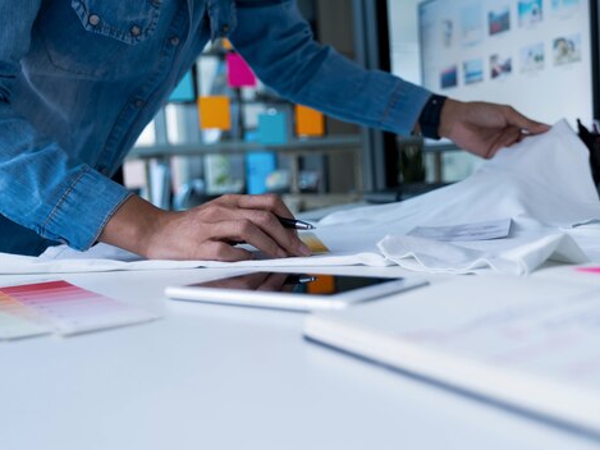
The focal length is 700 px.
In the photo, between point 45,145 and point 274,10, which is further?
point 274,10

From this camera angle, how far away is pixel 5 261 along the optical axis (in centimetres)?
75

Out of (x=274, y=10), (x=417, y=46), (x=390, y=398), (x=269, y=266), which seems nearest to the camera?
(x=390, y=398)

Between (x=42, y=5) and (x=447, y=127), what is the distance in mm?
656

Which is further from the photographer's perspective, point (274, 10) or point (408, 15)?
point (408, 15)

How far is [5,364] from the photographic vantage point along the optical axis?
15.7 inches

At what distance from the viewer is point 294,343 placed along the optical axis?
40cm

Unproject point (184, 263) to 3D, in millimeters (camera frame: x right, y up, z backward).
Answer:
(-116, -39, -705)

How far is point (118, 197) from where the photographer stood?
739 mm

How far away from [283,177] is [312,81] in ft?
9.70

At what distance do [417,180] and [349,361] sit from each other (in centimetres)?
188

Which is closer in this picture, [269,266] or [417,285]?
[417,285]

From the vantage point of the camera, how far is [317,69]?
50.9 inches

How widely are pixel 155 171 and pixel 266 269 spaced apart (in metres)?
3.33

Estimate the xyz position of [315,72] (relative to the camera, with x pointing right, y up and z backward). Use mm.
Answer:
(29, 285, -1296)

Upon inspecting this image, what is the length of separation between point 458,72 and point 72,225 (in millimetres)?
1380

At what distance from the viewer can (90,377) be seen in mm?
364

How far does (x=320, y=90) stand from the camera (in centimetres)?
129

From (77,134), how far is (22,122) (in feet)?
1.02

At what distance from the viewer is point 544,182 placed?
98 cm

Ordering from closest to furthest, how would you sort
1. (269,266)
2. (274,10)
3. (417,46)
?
1. (269,266)
2. (274,10)
3. (417,46)

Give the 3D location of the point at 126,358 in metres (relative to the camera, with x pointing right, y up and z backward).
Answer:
(-0.10, -0.08, -0.39)

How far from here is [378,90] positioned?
48.3 inches
